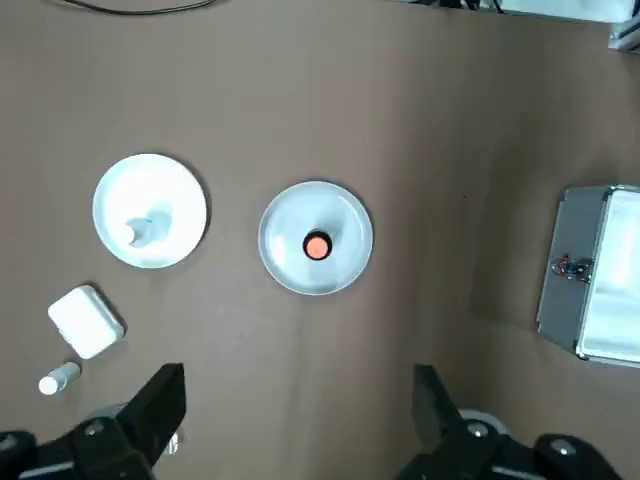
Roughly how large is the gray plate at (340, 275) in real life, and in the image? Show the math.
Physical size ≈ 18.6 cm
Opposite edges: (258, 238), (373, 238)
Size in the image = 373 − 258 = 115 px
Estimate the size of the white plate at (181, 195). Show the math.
Physical size ≈ 18.8 cm
Opposite edges: (108, 169), (191, 252)
Size in the image = √((191 − 108)² + (252 − 169)²) = 117 px
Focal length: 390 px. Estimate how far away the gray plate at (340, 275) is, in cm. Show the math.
Distance from the camera = focal length × physical size / size in the image = 390 × 18.6 / 115 = 63.1 cm
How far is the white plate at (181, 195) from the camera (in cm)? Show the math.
Distance from the camera = focal length × physical size / size in the image = 390 × 18.8 / 117 = 62.7 cm
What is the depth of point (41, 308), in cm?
65.6
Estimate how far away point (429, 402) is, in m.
0.11
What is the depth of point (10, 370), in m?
0.67
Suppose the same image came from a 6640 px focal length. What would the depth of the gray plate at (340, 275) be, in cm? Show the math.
Distance from the camera = focal length × physical size / size in the image = 6640 × 18.6 / 115 = 1073.9 cm
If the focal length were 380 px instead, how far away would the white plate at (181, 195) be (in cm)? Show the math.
Distance from the camera = focal length × physical size / size in the image = 380 × 18.8 / 117 = 61.1 cm
